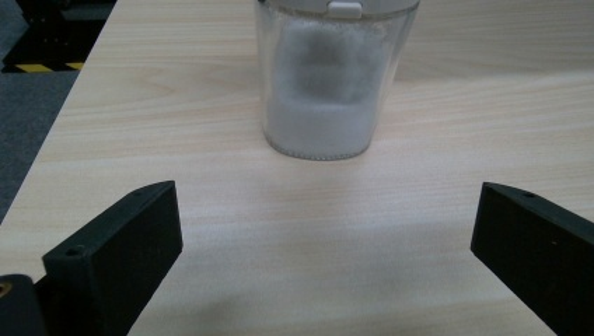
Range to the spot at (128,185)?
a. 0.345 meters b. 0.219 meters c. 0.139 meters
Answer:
c
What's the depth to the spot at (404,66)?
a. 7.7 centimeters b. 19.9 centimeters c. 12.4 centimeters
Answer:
b
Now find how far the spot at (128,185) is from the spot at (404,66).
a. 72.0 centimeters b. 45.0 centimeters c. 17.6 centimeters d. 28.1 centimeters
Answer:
c
